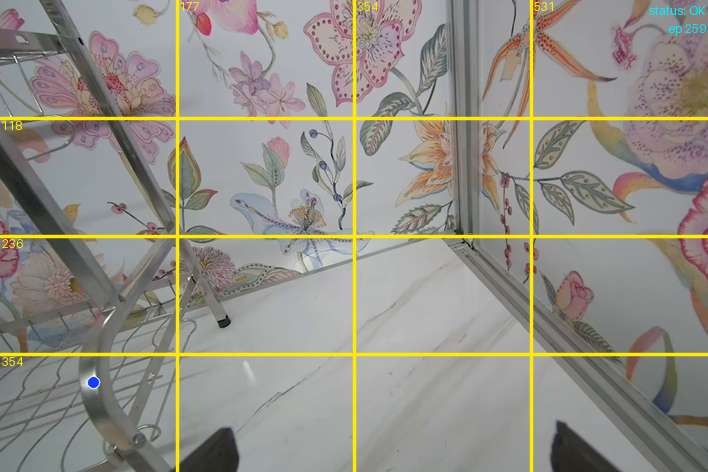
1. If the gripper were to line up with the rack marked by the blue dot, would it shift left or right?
left
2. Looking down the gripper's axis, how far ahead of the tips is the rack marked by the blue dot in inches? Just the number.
4.0
